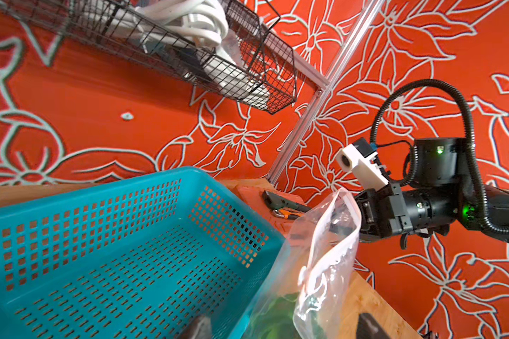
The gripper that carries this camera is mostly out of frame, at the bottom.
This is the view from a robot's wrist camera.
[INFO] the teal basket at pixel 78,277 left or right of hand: Left
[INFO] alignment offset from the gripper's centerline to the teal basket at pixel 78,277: Left by 27.4cm, down by 15.2cm
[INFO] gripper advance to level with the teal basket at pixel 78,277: 17.1cm
